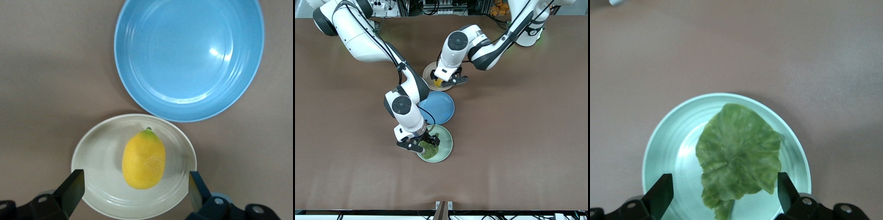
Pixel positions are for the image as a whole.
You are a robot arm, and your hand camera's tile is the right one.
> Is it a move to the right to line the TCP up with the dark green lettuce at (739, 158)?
Yes.
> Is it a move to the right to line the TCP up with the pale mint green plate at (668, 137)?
No.
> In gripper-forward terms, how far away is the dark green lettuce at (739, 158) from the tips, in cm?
3.4
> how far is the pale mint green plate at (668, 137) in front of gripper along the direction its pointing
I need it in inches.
2.5
